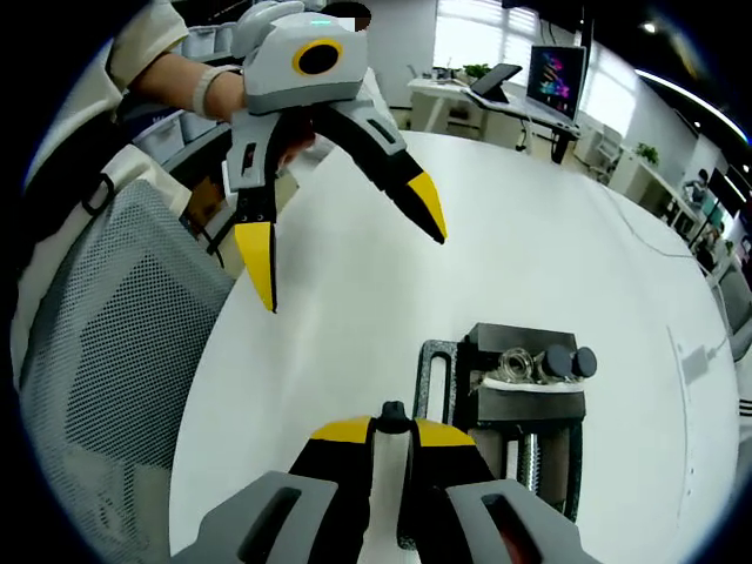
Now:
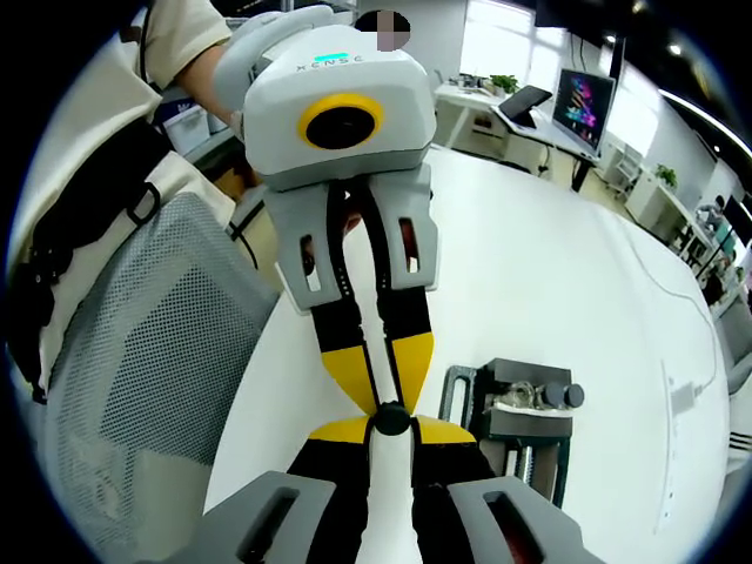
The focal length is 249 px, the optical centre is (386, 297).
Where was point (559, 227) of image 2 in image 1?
[541, 194]
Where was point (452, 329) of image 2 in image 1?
[431, 303]
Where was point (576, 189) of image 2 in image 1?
[557, 162]
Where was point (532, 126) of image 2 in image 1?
[505, 101]
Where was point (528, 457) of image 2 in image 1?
[532, 448]
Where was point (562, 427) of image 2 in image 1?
[572, 404]
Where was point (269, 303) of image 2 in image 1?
[226, 291]
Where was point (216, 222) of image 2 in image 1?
[167, 208]
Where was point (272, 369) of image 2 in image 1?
[225, 359]
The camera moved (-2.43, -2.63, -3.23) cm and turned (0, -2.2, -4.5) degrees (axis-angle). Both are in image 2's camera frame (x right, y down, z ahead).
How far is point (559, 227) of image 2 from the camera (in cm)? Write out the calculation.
Match in image 1: (541, 194)
Lens distortion: too large to triangulate
Depth by eye ≈ 35.9 cm
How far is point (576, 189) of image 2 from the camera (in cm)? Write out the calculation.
Match in image 1: (557, 162)
Lens distortion: too large to triangulate
Depth by eye ≈ 61.0 cm
